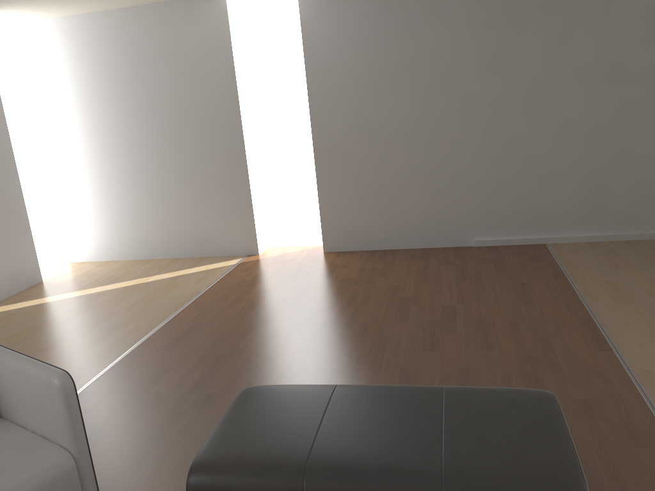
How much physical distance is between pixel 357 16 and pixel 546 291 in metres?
2.96

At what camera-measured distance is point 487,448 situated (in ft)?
6.01

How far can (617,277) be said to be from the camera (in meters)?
4.27

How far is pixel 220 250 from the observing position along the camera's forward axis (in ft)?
19.9

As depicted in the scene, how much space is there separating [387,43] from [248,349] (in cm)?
315

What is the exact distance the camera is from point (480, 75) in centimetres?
511

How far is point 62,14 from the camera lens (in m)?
5.66

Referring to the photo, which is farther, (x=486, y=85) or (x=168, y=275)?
(x=168, y=275)

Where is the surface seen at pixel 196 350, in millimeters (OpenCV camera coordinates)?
(-859, 683, 3706)

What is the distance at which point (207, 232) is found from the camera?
606 cm

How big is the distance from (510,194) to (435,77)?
1.29 meters

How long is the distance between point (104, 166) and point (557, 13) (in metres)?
4.68

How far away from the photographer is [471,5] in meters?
4.98

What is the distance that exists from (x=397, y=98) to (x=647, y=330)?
299 cm

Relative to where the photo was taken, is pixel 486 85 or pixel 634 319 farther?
pixel 486 85

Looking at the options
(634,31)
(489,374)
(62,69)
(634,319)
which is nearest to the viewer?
(489,374)

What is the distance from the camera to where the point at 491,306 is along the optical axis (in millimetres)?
3949

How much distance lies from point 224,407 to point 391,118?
337 centimetres

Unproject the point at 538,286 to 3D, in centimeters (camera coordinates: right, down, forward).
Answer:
(158, 31, 424)

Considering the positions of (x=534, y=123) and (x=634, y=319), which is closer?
(x=634, y=319)

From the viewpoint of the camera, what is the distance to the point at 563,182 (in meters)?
5.20

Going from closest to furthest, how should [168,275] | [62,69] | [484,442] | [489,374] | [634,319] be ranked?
[484,442] < [489,374] < [634,319] < [168,275] < [62,69]

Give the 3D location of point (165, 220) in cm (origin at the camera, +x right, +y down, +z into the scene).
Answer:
(-175, -27, 612)
